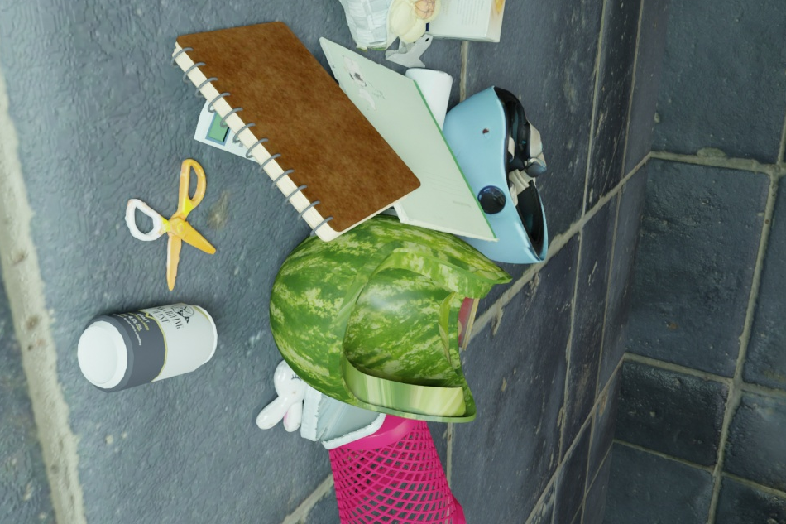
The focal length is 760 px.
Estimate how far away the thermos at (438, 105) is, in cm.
103.6
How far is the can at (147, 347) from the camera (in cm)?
67.6
